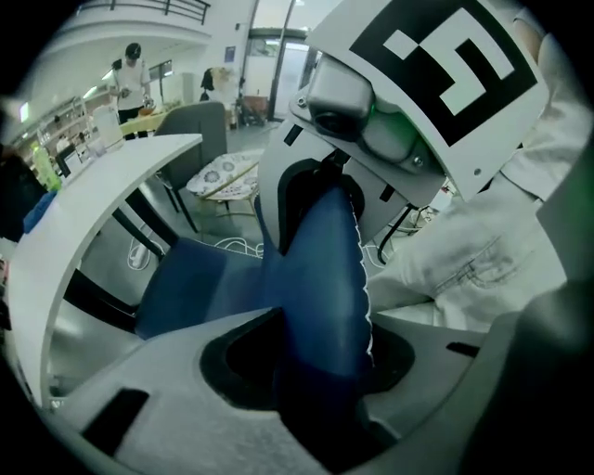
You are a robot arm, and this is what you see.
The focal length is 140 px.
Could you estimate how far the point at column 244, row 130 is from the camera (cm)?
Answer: 257.6 cm from the camera.
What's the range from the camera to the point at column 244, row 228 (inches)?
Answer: 40.9 in from the camera.
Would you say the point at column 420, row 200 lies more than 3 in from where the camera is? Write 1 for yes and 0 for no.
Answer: 1
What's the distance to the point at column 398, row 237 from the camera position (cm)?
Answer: I'd say 137.1 cm.
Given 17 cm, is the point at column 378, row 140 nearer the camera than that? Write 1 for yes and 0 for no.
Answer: 1
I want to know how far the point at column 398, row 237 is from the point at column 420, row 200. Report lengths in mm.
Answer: That's roughly 1573 mm.
